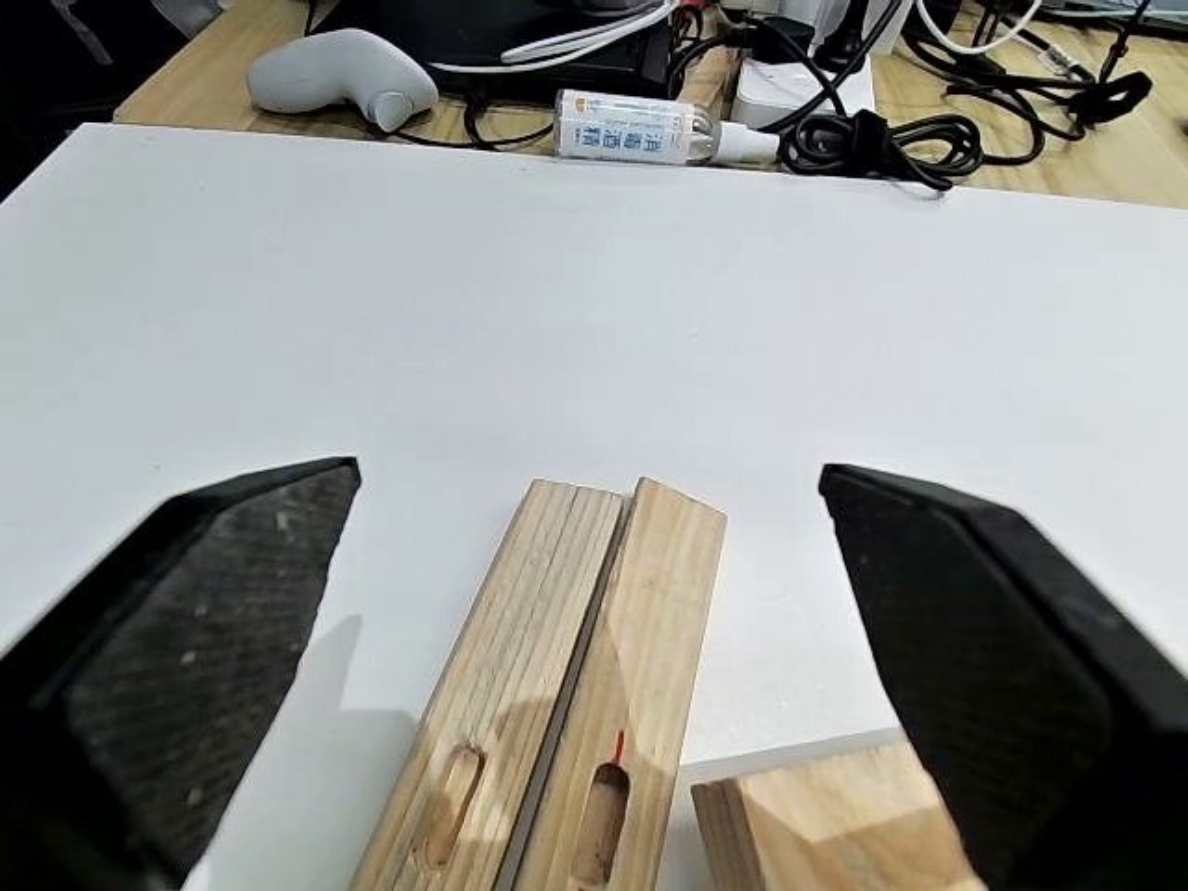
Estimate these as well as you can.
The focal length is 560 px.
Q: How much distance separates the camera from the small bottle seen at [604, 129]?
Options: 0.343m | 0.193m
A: 0.343m
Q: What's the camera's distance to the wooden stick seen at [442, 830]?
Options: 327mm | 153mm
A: 153mm
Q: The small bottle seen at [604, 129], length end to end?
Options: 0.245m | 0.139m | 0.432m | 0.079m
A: 0.139m
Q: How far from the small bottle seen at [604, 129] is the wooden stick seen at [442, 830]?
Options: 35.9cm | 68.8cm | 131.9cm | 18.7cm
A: 35.9cm
